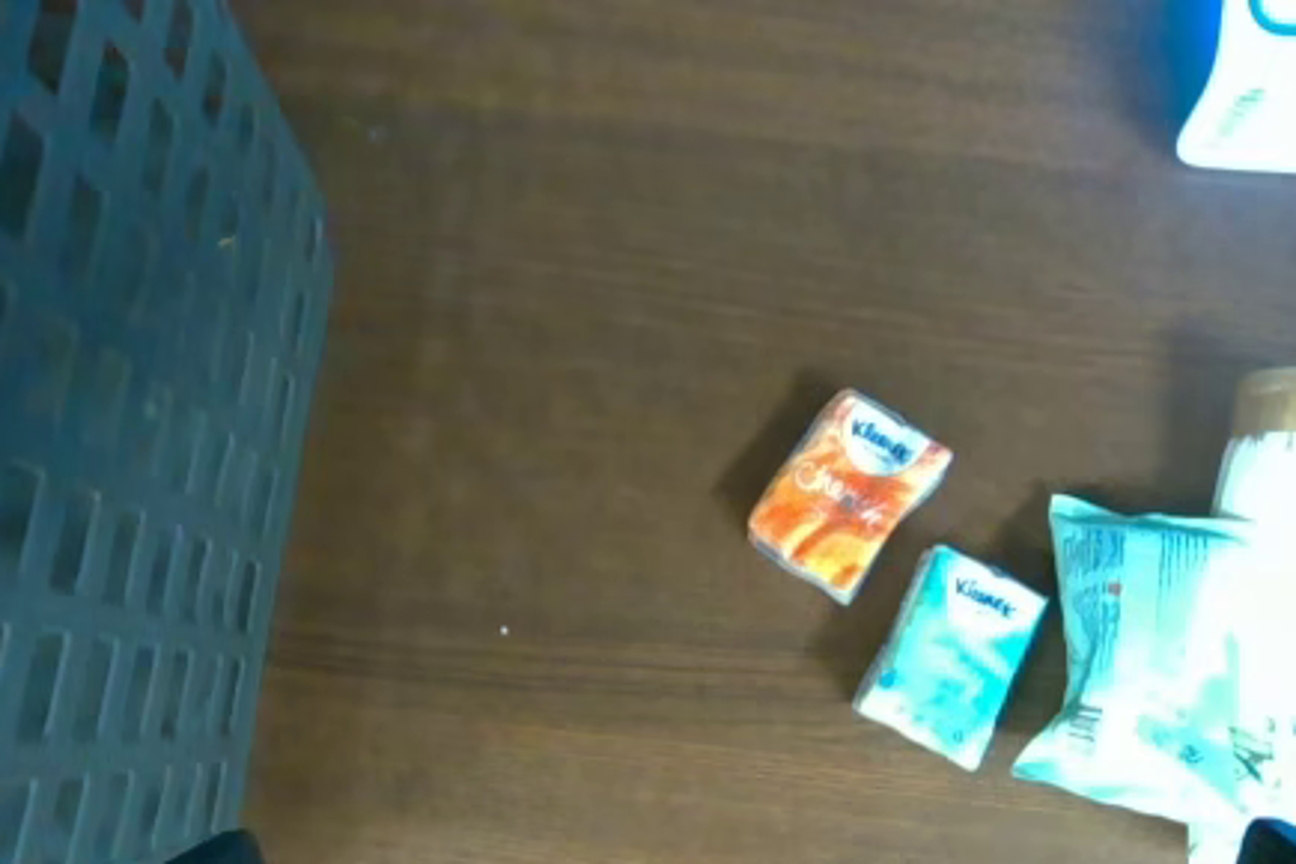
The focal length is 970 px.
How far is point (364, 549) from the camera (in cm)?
40.9
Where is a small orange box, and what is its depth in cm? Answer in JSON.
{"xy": [865, 466], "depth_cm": 39.6}
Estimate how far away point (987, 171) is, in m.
0.454
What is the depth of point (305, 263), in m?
0.393
